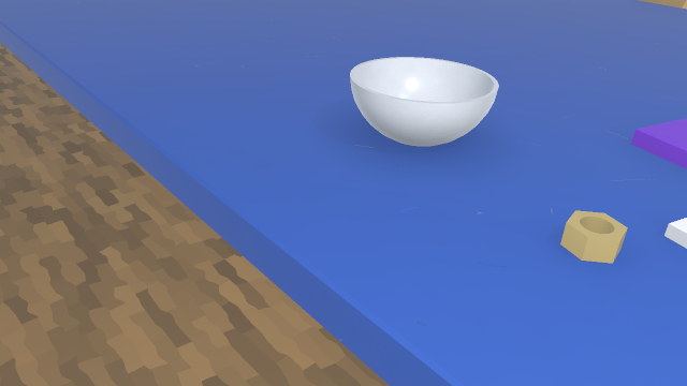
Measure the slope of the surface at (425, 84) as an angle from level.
64°.
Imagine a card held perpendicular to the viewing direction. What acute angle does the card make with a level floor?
61°.
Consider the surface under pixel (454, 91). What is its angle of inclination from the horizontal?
62°.
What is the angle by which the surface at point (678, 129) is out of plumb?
90°.
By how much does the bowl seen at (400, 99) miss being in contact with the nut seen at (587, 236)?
95 mm.
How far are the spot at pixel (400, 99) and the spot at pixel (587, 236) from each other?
137 mm.
